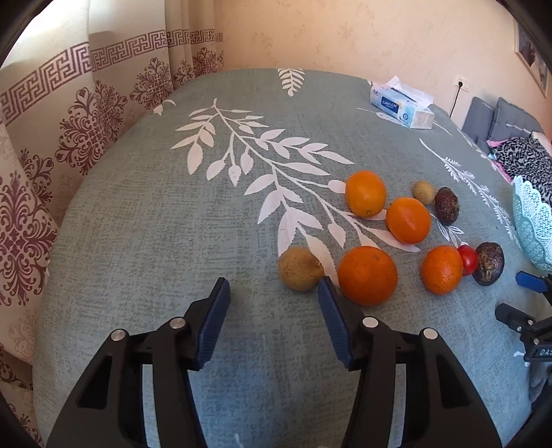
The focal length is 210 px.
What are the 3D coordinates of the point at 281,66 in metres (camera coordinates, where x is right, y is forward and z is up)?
(0.037, 0.853, 0.819)

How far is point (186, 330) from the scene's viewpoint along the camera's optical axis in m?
0.07

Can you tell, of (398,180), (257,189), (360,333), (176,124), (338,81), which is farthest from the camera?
(338,81)

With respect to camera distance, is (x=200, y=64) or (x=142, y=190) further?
(x=200, y=64)

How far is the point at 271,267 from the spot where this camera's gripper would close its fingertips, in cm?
1.4

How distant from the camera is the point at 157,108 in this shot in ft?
0.99

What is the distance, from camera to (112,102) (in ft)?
0.93

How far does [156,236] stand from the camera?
14.6 centimetres

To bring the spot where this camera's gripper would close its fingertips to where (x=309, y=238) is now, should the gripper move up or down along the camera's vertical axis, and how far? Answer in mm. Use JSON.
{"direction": "up", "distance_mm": 27}

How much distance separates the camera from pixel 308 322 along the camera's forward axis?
4.61 inches

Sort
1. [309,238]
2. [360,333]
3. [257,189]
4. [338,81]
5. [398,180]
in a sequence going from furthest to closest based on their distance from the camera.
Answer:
1. [338,81]
2. [398,180]
3. [257,189]
4. [309,238]
5. [360,333]

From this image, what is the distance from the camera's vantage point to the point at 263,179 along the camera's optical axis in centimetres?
19.7

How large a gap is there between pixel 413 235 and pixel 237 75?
493 mm

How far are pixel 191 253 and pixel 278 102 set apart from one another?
0.986 feet

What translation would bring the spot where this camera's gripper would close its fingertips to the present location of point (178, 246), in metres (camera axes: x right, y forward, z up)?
(-0.070, 0.014, 0.021)

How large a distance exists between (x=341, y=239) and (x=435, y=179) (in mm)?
194

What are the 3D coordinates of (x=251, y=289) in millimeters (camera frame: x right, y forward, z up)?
(-14, 130, -39)

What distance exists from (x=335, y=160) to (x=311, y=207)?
8.4cm

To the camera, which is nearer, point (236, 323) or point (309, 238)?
point (236, 323)

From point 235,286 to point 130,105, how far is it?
475mm

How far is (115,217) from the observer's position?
0.15 metres

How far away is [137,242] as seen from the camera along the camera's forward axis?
13.9 cm

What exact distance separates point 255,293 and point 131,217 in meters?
0.12

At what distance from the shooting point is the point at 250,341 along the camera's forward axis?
0.353 ft

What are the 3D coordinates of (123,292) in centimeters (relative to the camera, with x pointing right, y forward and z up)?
(-10.0, 11.1, -4.3)

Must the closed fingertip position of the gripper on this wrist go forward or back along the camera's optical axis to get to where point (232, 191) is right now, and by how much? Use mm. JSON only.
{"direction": "forward", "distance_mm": 54}

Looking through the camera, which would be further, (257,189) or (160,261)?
(257,189)
